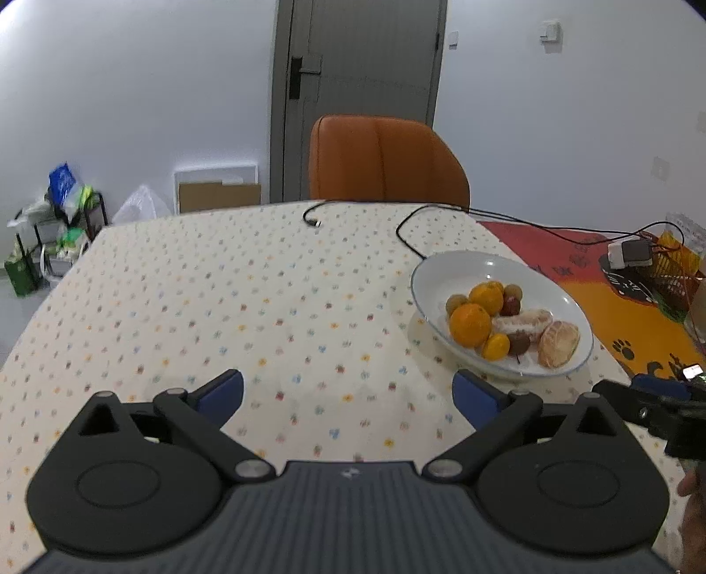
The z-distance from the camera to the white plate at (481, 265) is 0.39 m.
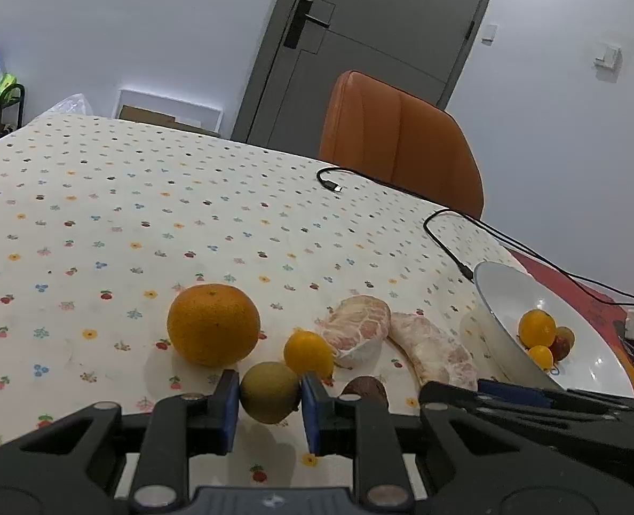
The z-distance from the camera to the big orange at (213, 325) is 0.17 m.
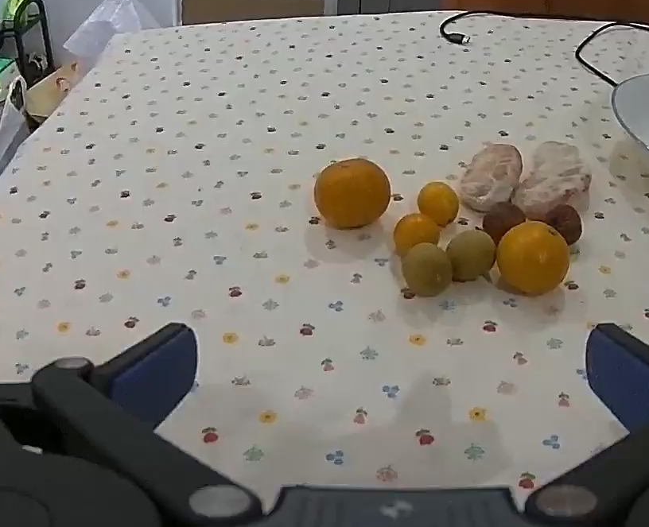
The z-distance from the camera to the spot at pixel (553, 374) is 0.26 m.
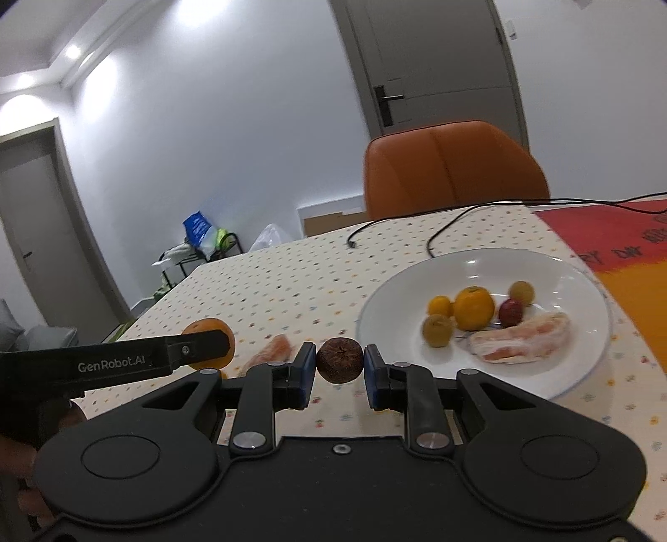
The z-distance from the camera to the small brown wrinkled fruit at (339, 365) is 0.12 m.
